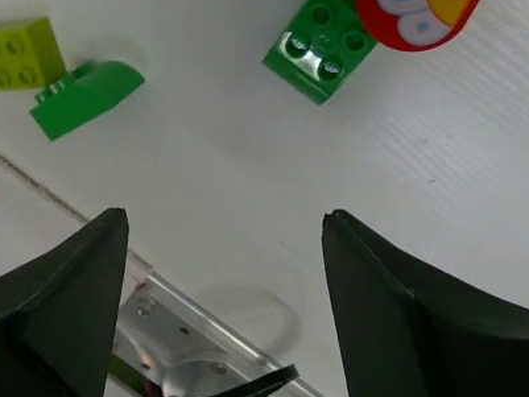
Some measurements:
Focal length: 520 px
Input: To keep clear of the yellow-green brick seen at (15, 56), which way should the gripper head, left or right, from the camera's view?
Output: Right.
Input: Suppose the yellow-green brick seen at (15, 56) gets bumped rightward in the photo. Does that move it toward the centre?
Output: Yes.
